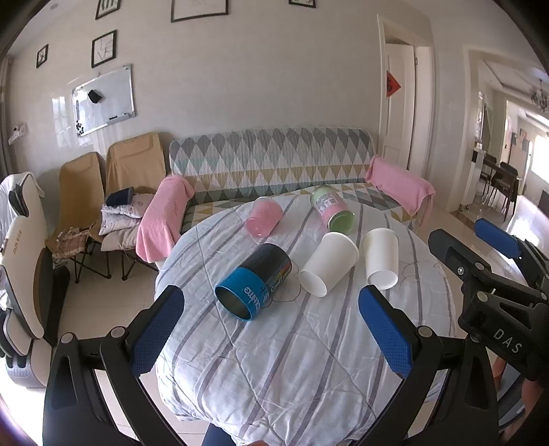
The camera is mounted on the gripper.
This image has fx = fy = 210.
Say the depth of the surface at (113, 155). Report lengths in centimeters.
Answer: 119.5 cm
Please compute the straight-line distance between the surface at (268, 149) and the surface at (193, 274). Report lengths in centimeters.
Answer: 119.2 cm
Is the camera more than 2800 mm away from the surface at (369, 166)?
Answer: no
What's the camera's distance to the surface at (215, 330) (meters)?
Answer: 0.257 m
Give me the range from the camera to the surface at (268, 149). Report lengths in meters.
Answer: 1.371 m
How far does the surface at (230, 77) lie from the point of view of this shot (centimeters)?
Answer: 120.9 cm
